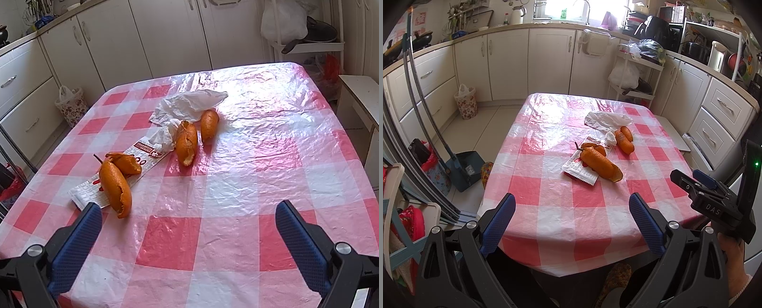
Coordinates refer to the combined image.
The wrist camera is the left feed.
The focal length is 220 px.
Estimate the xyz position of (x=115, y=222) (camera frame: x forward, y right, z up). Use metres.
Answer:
(0.225, -0.082, -0.077)

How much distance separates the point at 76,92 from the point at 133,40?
55.8cm

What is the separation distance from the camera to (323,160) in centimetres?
21.8

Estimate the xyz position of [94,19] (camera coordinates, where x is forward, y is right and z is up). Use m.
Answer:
(1.042, -0.573, 0.805)

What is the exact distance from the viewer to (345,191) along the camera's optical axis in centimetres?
17.9

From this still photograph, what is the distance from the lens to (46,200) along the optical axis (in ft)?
0.900

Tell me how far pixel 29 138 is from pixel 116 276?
135.0 centimetres

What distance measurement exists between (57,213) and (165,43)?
3.713ft

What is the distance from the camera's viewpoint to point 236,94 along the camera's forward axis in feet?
1.246

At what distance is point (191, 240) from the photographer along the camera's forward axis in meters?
0.191

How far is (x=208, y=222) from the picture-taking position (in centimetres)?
20.2

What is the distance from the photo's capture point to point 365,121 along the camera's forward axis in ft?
1.810

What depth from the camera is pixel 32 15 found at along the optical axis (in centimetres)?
126.7

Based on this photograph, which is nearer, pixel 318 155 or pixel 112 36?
pixel 318 155

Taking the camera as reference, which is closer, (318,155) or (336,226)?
(336,226)

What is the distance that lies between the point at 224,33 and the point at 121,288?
1182 mm

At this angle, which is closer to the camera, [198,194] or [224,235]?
[224,235]
